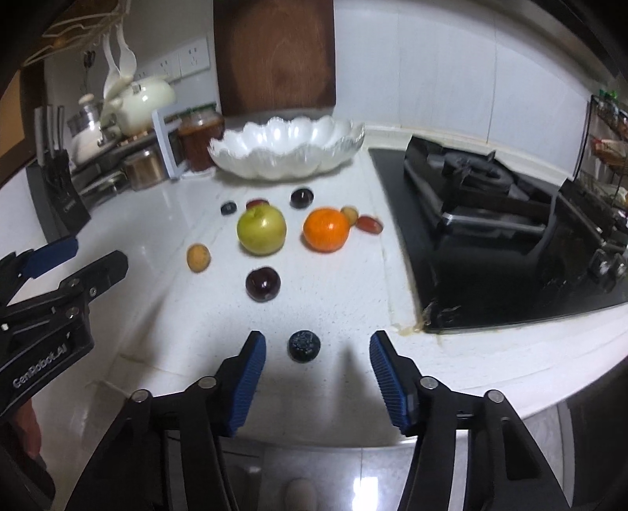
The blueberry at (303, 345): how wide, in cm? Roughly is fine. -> 2
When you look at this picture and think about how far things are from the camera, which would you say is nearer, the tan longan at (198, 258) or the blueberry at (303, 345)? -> blueberry
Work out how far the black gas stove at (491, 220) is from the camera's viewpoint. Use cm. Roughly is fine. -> 25
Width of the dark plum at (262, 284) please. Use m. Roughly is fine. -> 0.03
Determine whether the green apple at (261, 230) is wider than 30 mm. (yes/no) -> yes
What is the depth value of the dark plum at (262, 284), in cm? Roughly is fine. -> 19
